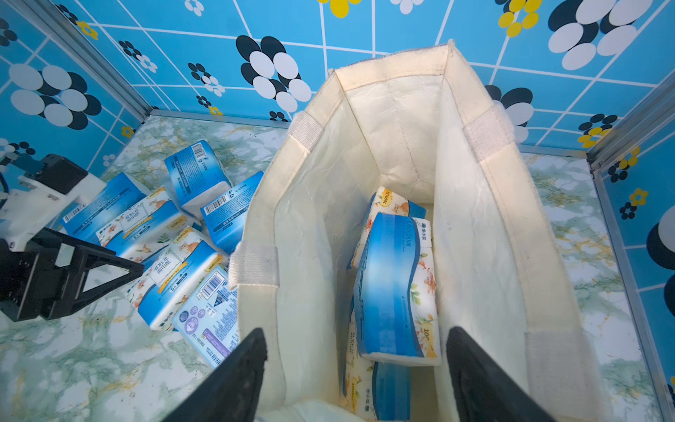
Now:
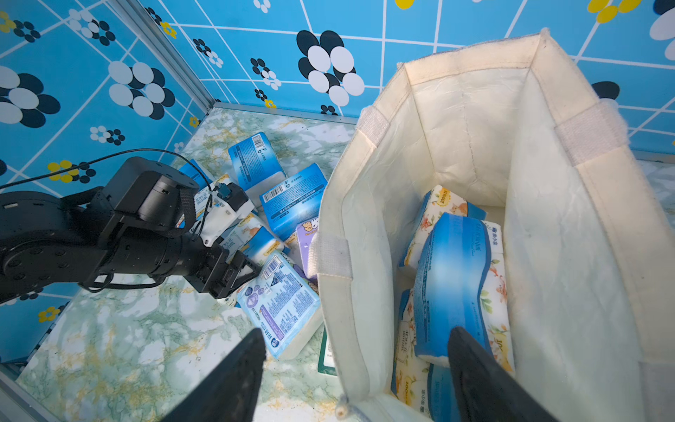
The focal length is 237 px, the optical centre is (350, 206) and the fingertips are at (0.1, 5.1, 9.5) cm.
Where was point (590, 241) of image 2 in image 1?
[492, 229]
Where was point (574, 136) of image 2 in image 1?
[477, 136]
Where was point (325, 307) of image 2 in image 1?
[241, 318]
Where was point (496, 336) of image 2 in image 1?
[423, 326]
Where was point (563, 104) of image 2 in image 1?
[468, 107]
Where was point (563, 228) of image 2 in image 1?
[473, 219]
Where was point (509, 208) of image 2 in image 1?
[435, 204]
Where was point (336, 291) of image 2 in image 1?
[259, 301]
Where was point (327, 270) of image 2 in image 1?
[249, 280]
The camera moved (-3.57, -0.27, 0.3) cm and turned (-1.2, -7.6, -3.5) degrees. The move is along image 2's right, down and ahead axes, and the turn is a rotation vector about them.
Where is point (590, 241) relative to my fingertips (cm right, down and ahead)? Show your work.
Same point in image 1: (492, 229)
Lens distortion: small
Without the rotation = (492, 229) rotated by (1.2, 7.6, 3.5) degrees = (537, 236)
Disparity in x = 537 - 590 = -53 px
Pixels from centre = 537 - 350 = 187 px
Depth = (focal length × move right - pixels from centre × move ahead) / disparity = (237 × (-3.57) - 187 × 0.3) / (-53) = (-846.09 - 56.1) / (-53) = -902.19 / (-53) = 17.0 cm
Right of the camera = (x - centre x) × depth / focal length = (590 - 350) × 17.0 / 237 = 17.2 cm
Down from the camera = (y - centre y) × depth / focal length = (241 - 206) × 17.0 / 237 = 2.5 cm
From the fingertips = (right, down, depth) - fingertips = (17.2, 2.5, 17.0) - (0.1, 5.1, 9.5) = (17.1, -2.6, 7.5) cm
Between the fingers? no
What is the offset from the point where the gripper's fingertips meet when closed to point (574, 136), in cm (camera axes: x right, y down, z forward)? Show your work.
Same point in image 1: (477, 136)
Lens distortion: small
Without the rotation = (477, 136) rotated by (1.2, 7.6, 3.5) degrees = (527, 134)
Disparity in x = 527 - 574 = -47 px
Pixels from centre = 527 - 350 = 177 px
Depth = (focal length × move right - pixels from centre × move ahead) / disparity = (237 × (-3.57) - 177 × 0.3) / (-47) = (-846.09 - 53.1) / (-47) = -899.19 / (-47) = 19.1 cm
Right of the camera ≈ 18.1 cm
Down from the camera ≈ -5.3 cm
From the fingertips = (right, down, depth) - fingertips = (18.1, -5.3, 19.1) - (0.1, 5.1, 9.5) = (18.0, -10.4, 9.6) cm
Between the fingers? no
